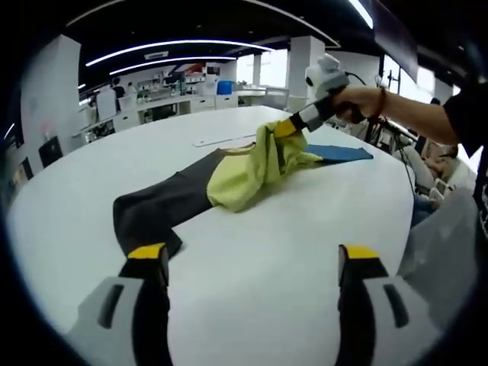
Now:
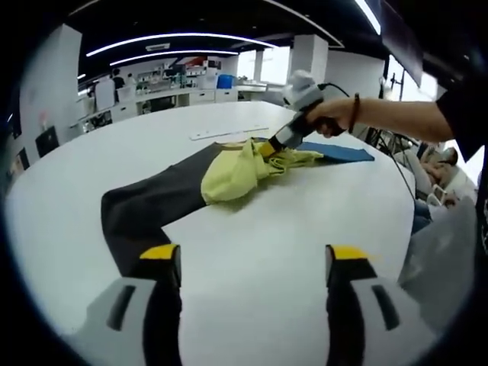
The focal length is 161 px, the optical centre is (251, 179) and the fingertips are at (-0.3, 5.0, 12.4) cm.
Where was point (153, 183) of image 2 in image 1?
[161, 188]
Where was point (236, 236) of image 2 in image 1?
[243, 236]
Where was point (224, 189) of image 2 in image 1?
[230, 192]
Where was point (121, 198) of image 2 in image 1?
[132, 203]
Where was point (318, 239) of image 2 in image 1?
[323, 238]
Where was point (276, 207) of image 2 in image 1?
[281, 209]
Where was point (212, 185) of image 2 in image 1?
[217, 188]
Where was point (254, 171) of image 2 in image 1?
[260, 172]
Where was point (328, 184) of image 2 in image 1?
[328, 184]
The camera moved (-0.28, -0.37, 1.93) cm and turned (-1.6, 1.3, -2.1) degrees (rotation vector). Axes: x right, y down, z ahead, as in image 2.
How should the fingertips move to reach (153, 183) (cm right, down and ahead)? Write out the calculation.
Same point in image 1: (161, 188)
Lens distortion: too large to triangulate
Estimated depth: about 26.8 cm
Right of the camera: about -18.7 cm
Down from the camera: about 0.8 cm
Offset = (right, down, depth) - fingertips = (-18.7, 0.8, 26.8) - (-0.3, 5.0, 12.4) = (-18.4, -4.2, 14.4) cm
Between the fingers? no
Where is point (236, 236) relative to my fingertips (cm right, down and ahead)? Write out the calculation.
Same point in image 1: (243, 236)
Lens distortion: small
Without the rotation = (243, 236) rotated by (1.6, -1.3, 2.1) degrees = (237, 231)
Parallax in y = 231 - 236 = -5 px, too small to triangulate
Estimated depth: about 20.6 cm
Right of the camera: about -2.0 cm
Down from the camera: about 7.7 cm
Offset = (right, down, depth) - fingertips = (-2.0, 7.7, 20.6) - (-0.3, 5.0, 12.4) = (-1.7, 2.7, 8.2) cm
Between the fingers? no
